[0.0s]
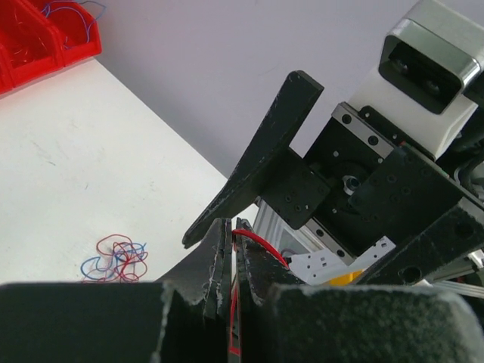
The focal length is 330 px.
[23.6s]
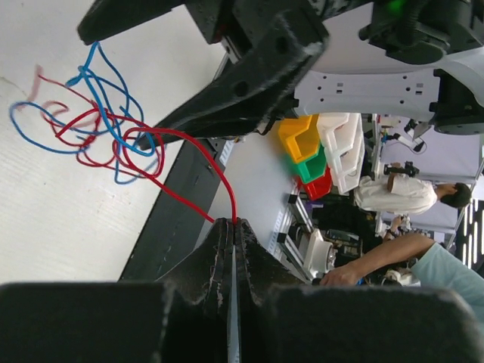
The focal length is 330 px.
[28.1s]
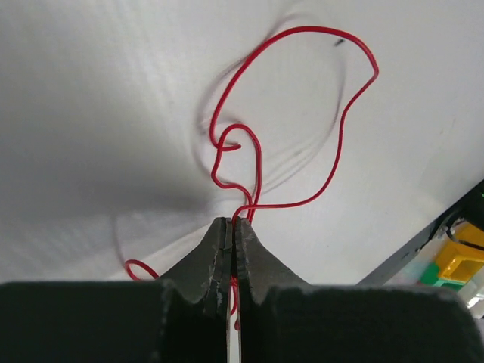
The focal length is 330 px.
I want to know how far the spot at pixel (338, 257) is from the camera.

32.0 cm

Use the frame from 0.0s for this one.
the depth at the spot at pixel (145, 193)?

65.5 cm

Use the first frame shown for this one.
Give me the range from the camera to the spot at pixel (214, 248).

10.2 cm

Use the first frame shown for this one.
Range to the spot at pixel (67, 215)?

52.9 cm

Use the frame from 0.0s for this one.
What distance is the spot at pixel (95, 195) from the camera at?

58.1 cm

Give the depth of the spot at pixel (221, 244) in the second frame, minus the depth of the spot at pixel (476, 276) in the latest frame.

-73.3 cm

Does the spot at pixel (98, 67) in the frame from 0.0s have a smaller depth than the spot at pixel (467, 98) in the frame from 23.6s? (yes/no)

no

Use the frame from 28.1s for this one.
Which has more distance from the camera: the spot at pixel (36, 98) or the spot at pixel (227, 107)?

the spot at pixel (227, 107)

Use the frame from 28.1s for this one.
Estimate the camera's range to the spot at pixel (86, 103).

9.3 cm

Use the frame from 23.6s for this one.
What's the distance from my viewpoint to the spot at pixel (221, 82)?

18.0 cm

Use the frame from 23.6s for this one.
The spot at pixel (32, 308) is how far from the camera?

3.1 cm

